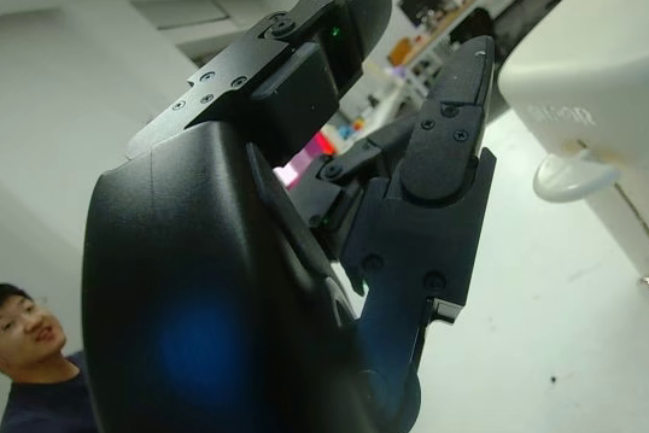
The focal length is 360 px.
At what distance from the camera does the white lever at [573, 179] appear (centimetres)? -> 13.8 cm
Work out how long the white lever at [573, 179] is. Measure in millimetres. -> 33 mm
